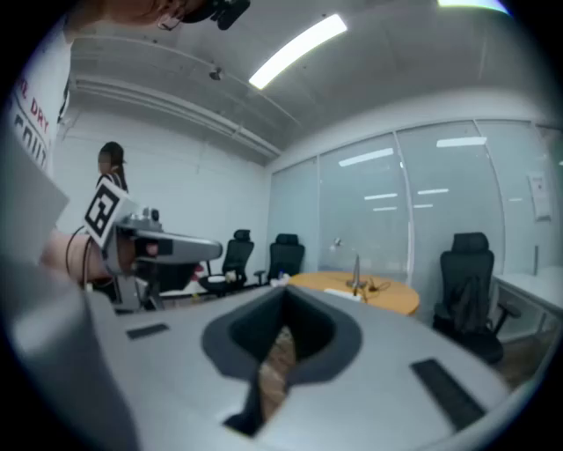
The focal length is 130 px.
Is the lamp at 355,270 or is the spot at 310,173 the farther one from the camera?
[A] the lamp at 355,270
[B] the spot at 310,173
B

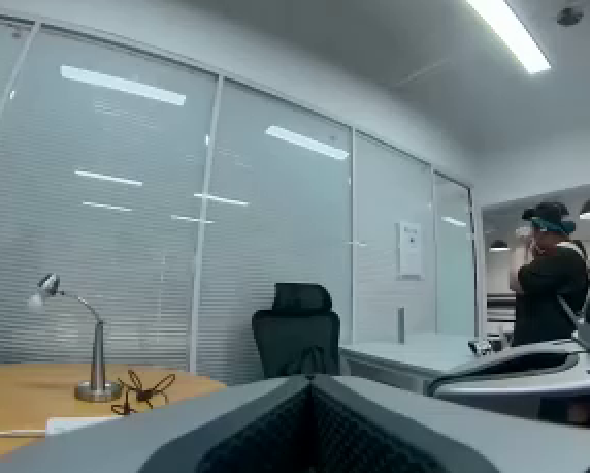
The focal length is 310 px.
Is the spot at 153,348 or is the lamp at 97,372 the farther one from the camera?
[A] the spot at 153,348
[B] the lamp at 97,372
A

